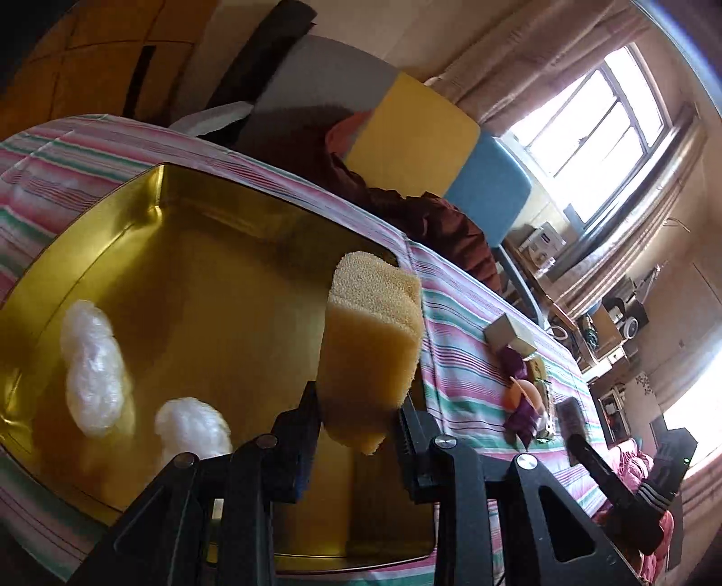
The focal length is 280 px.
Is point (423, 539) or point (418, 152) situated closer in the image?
point (423, 539)

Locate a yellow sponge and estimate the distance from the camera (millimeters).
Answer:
(372,342), 83 millimeters

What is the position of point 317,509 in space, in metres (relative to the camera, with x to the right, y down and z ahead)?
(-0.024, 0.125, 0.145)

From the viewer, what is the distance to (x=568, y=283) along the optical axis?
57.03 inches

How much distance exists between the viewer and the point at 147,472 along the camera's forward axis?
0.105m

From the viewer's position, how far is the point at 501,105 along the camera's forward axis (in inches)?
30.51

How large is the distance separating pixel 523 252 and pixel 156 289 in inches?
60.44

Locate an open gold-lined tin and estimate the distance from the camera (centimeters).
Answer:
[190, 252], 21.7 centimeters

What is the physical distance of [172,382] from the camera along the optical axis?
5.81 inches

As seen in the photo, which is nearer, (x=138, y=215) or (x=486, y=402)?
(x=138, y=215)

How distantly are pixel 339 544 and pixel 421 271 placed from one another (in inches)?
15.47

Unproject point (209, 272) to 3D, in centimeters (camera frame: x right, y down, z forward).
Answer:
(-12.7, -3.7, 21.7)

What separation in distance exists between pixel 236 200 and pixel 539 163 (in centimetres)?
161.9

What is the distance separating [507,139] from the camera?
1.054 m

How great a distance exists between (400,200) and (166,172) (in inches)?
27.78

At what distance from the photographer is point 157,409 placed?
0.132 metres

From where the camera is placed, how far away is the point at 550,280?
156.3 cm

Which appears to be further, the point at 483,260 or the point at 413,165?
the point at 413,165

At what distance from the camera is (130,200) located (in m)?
0.175
